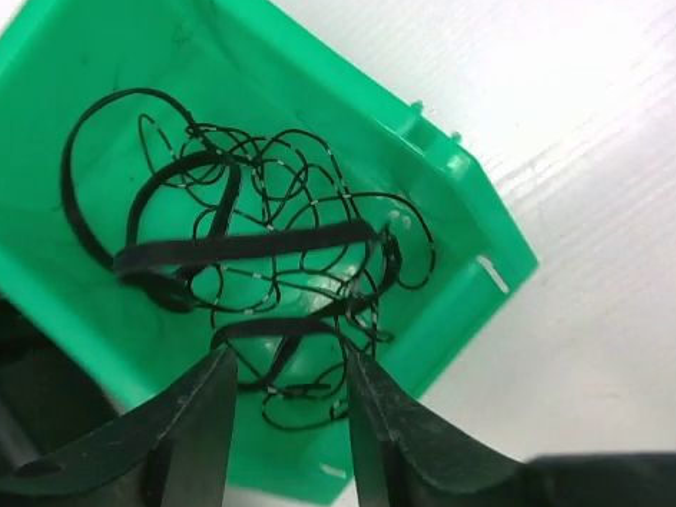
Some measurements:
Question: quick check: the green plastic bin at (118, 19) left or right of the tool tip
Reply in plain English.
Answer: The lateral correction needed for the green plastic bin is to the left.

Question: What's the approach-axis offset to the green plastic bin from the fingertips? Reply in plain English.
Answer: Along the gripper's pointing direction, the green plastic bin lies ahead of the fingertips by 113 mm.

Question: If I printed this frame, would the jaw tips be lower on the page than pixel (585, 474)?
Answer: No.

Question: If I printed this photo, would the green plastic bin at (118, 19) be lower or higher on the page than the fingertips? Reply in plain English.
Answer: In the photo, the green plastic bin at (118, 19) appears higher than the fingertips.

